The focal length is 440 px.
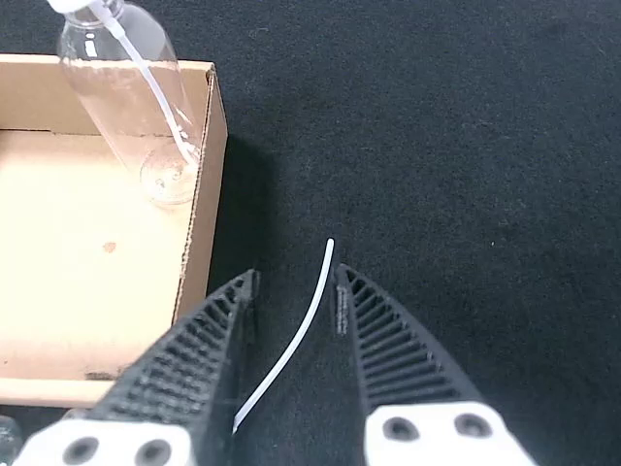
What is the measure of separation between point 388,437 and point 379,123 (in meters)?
0.198

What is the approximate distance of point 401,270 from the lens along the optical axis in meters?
0.212

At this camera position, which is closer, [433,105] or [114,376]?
[114,376]

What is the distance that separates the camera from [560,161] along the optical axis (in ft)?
0.773

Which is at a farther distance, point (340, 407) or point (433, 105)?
point (433, 105)

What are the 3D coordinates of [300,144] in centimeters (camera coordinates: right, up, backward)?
(-0.2, 4.7, -24.8)

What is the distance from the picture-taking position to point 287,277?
0.696 feet

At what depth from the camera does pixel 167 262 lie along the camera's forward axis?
0.217 meters

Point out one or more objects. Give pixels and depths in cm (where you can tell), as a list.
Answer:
- box (198, 155)
- capped bottle (136, 87): 16.2 cm
- thin white dip tube (291, 349): 19.7 cm

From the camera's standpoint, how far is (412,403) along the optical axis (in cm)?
9.1

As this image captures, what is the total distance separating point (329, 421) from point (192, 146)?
0.445ft

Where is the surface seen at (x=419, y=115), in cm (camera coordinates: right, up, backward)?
(6.6, 6.5, -25.3)

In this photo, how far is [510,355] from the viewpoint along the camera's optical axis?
19.3 centimetres

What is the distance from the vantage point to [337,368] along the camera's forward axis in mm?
193

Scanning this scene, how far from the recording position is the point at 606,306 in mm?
201

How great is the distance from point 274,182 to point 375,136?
0.209 feet

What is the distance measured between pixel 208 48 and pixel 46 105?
10.3 cm
